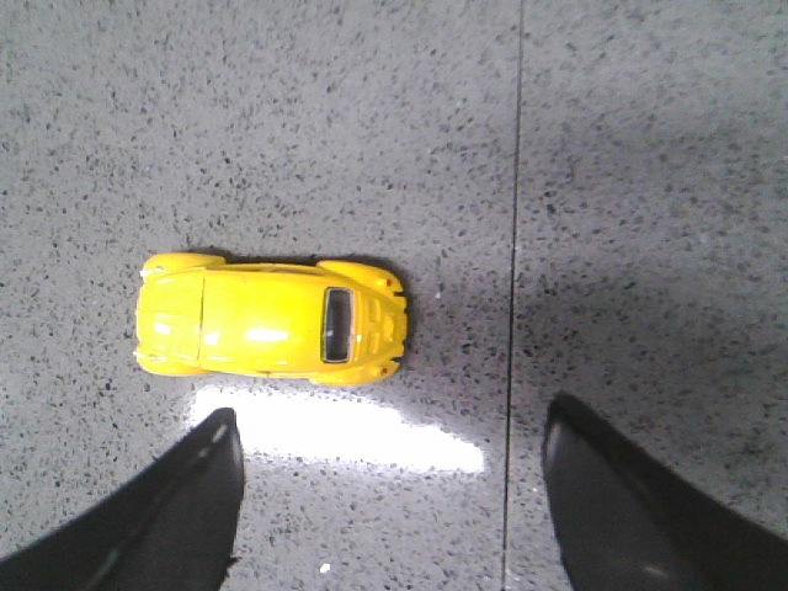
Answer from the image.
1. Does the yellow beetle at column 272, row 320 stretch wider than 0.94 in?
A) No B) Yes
B
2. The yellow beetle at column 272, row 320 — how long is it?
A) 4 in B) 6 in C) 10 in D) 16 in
A
